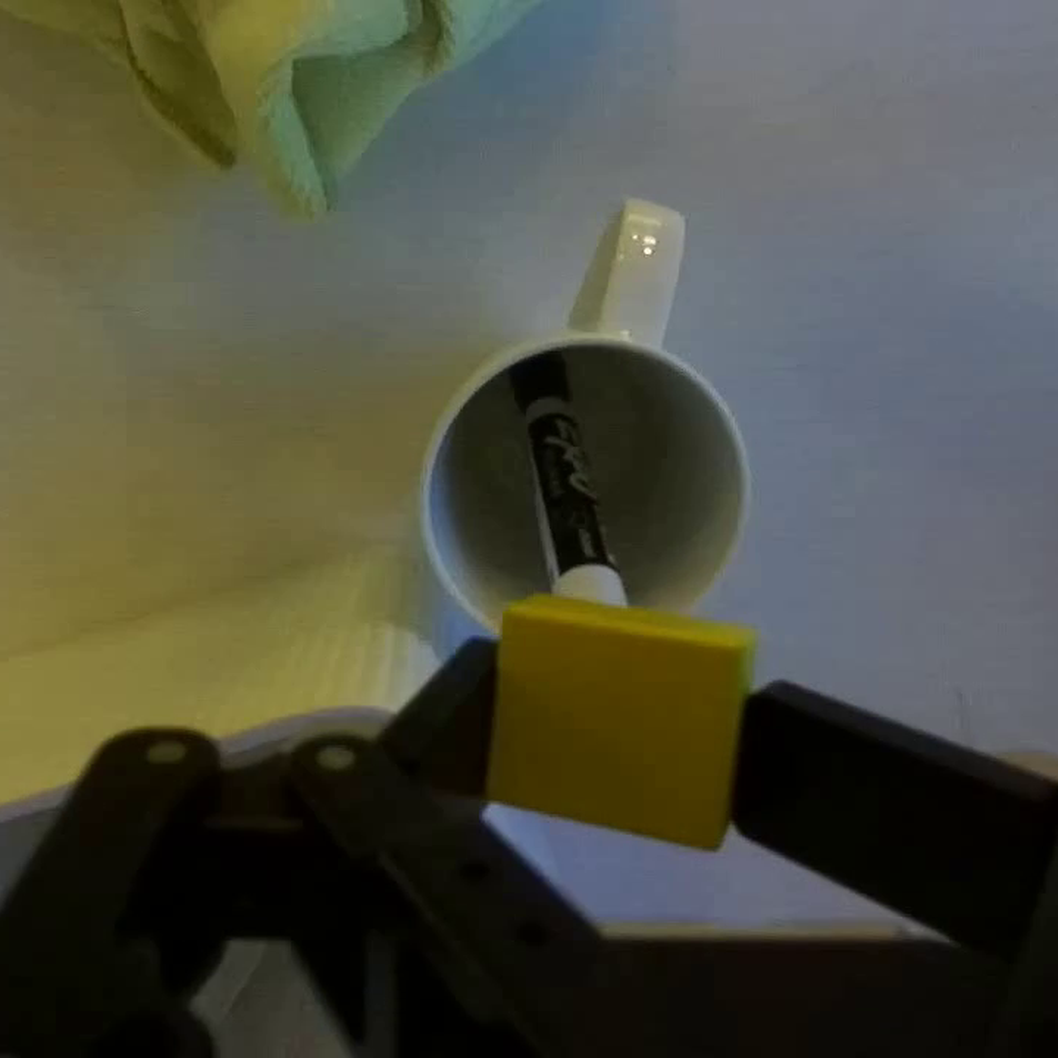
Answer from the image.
(1) Would a camera move just long enough to touch the white cup be too short to touch the yellow block at (620,692)?
Solution: No.
(2) Turn the image upside down: which of the yellow block at (620,692) or the white cup would now appear higher?
Solution: The yellow block.
(3) Once the photo is flipped top to bottom, which side of the frame holds the yellow-green cloth at (274,78), right or left?
Solution: Left.
(4) Going by the picture, should the yellow-green cloth at (274,78) be shifted right or left to make it less off-centre?
Solution: Right.
